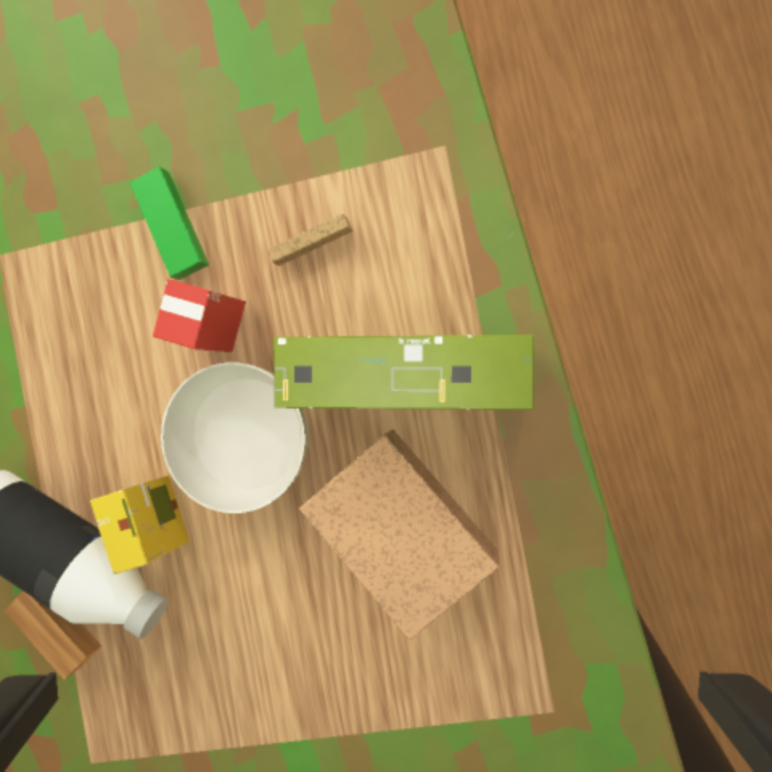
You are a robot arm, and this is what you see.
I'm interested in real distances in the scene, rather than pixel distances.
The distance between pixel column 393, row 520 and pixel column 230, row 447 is 5.2 inches.
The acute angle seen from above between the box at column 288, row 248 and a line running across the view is 23 deg.
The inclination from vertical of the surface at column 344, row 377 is 90 deg.
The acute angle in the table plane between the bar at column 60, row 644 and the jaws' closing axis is 45 deg.
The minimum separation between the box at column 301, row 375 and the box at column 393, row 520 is 0.7 inches.
